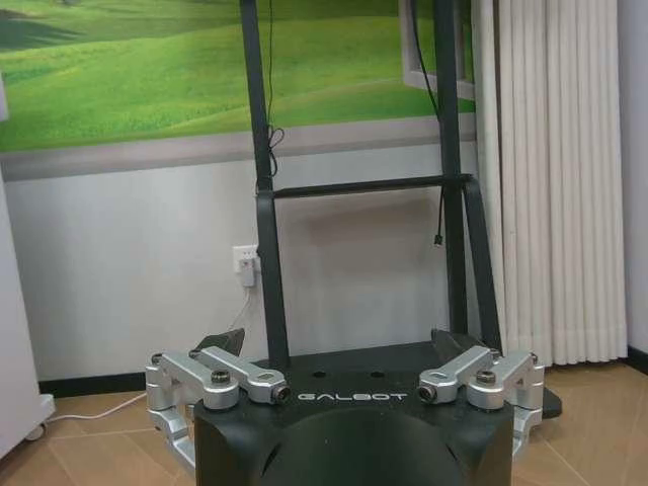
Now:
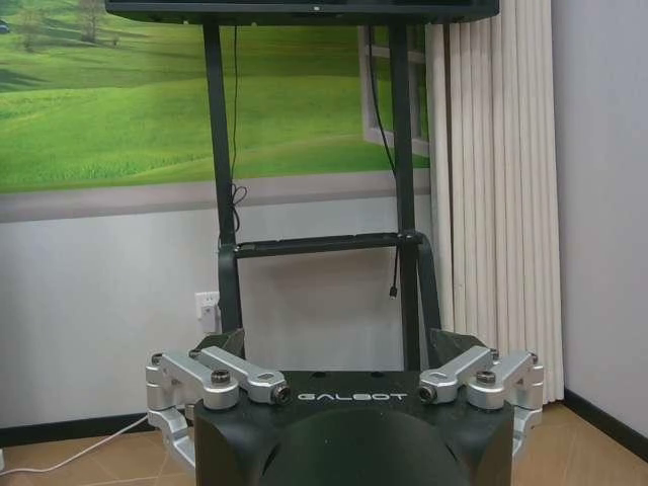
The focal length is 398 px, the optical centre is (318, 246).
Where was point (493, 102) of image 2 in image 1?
[547, 32]
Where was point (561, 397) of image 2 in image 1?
[624, 355]
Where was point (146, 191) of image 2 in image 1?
[182, 143]
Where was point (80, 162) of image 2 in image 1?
[117, 115]
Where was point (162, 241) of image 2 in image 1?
[199, 194]
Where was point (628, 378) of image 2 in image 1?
out of view
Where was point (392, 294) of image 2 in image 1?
[437, 242]
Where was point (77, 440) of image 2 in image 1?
[122, 393]
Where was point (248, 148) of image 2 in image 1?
[284, 95]
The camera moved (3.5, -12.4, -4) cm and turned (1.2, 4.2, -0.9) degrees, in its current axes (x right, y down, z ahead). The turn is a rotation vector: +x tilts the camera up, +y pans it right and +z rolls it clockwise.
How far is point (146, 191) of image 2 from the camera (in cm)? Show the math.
In image 1: (182, 143)
Lens distortion: small
Without the rotation = (182, 143) rotated by (-1.2, -4.2, 0.9) degrees = (151, 147)
Shift in y = 147 - 191 = -44 px
Pixels from centre = 147 - 246 = -99 px
Depth = (focal length * move down - pixels from centre * move ahead) / shift = (398 * (-12.4) - (-99) * (-4)) / (-44) = (-4935.2 - 396) / (-44) = -5331.2 / (-44) = 121.2 cm
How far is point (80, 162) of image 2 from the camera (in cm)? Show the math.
In image 1: (117, 115)
Lens distortion: small
Without the rotation = (117, 115) rotated by (-1.2, -4.2, 0.9) degrees = (83, 116)
Shift in y = 116 - 162 = -46 px
Pixels from centre = 116 - 246 = -130 px
Depth = (focal length * move down - pixels from centre * move ahead) / shift = (398 * (-12.4) - (-130) * (-4)) / (-46) = (-4935.2 - 520) / (-46) = -5455.2 / (-46) = 118.6 cm
